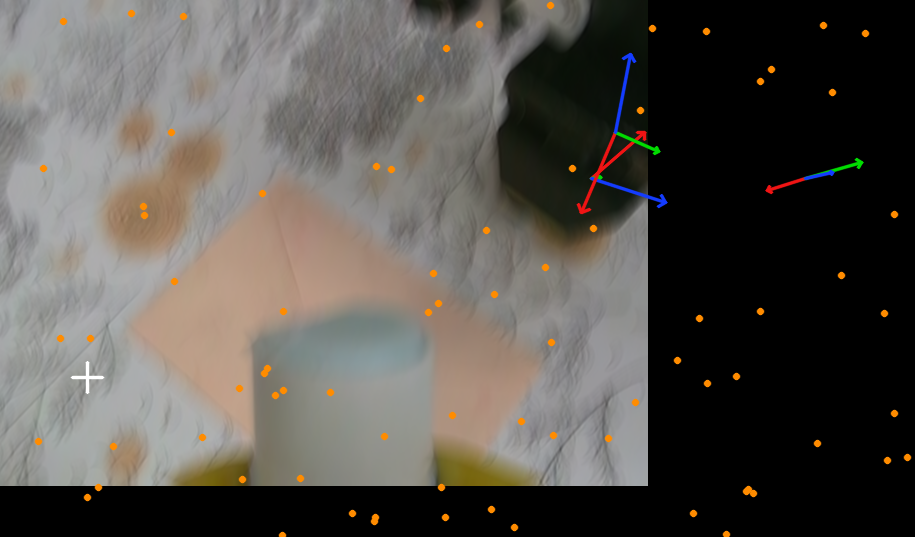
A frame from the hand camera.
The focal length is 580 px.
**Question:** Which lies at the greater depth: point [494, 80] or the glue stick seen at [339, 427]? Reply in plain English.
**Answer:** Point [494, 80], by depth.

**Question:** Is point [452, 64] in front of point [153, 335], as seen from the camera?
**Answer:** No.

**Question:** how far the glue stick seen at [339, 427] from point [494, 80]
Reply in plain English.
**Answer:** Somewhere around 31.9 cm.

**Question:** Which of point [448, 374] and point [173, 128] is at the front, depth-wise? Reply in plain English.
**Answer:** Point [448, 374], it seems.

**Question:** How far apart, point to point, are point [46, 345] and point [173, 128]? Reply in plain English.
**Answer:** They're about 13.4 cm apart.

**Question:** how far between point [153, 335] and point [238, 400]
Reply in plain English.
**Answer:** 5.1 cm or so.

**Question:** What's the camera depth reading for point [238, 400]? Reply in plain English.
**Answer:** Approximately 25.3 cm.

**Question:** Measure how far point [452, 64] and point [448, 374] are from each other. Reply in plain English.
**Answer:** Roughly 18.9 cm.

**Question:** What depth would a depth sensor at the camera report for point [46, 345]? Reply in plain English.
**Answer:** 26.6 cm.

